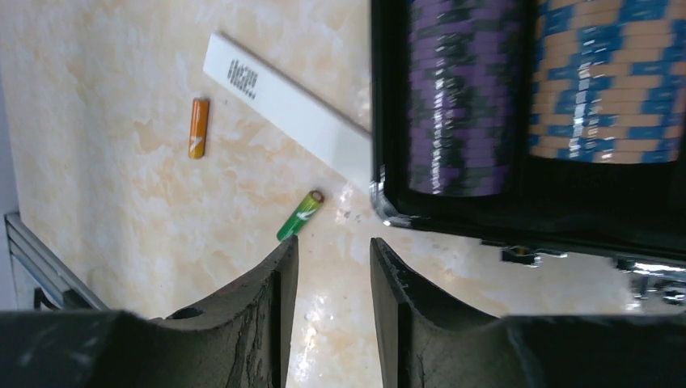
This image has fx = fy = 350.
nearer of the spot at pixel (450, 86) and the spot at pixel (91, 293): The spot at pixel (450, 86)
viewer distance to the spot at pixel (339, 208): 20.8 centimeters
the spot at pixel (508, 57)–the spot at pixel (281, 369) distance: 12.0 centimeters
